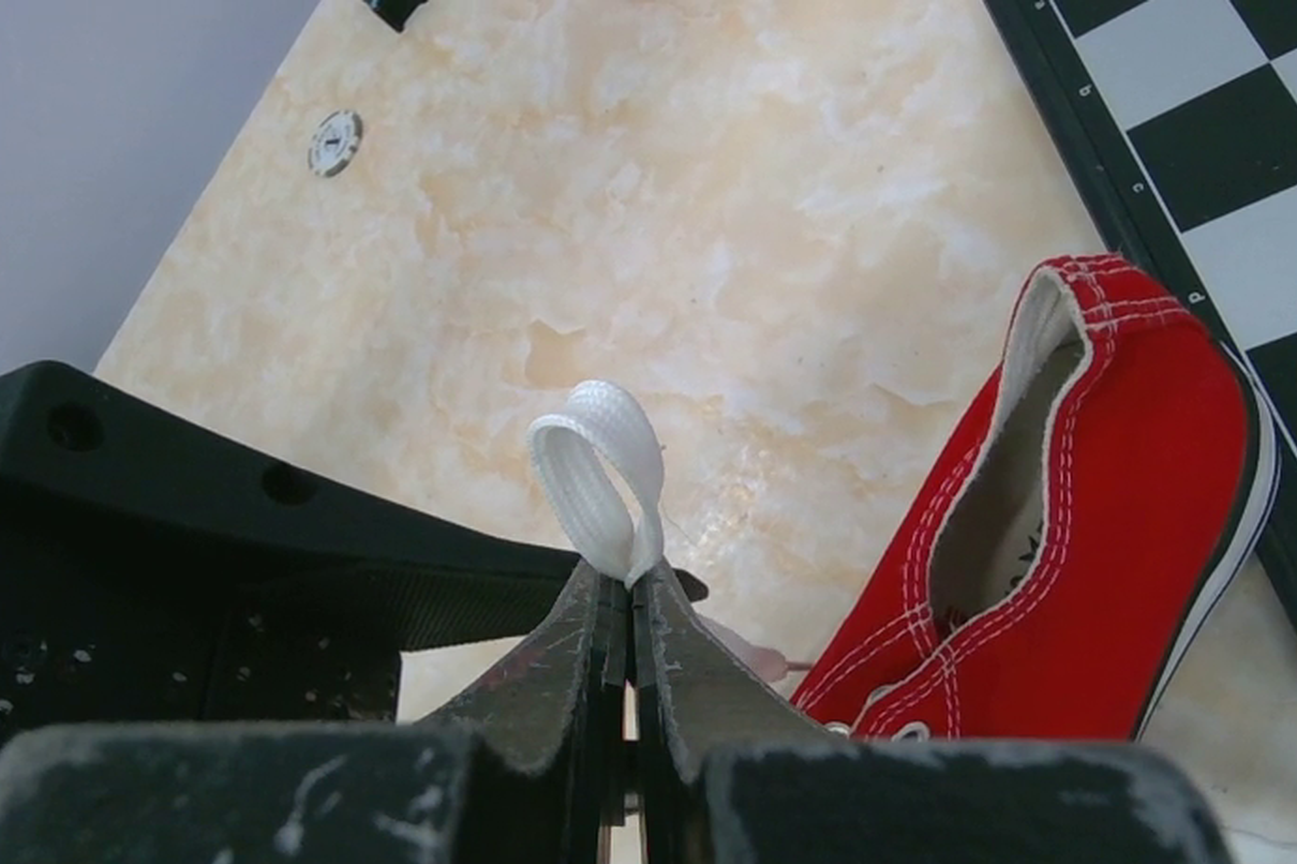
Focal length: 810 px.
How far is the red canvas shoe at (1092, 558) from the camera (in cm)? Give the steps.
Actual size ≈ 6.5 cm
Opposite edges: (933, 468), (1200, 619)
Apparent size = √((1200 - 933)² + (619 - 468)²) = 307 px
Distance from the camera = focal length × actual size / apparent size = 810 × 6.5 / 307 = 17.1 cm
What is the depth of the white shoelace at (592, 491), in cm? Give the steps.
Actual size ≈ 1.7 cm
Opposite edges: (555, 510), (661, 457)
Apparent size = √((661 - 555)² + (510 - 457)²) = 119 px
Distance from the camera = focal length × actual size / apparent size = 810 × 1.7 / 119 = 11.6 cm
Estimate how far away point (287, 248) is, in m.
0.453
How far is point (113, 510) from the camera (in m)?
0.121
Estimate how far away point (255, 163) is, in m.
0.491
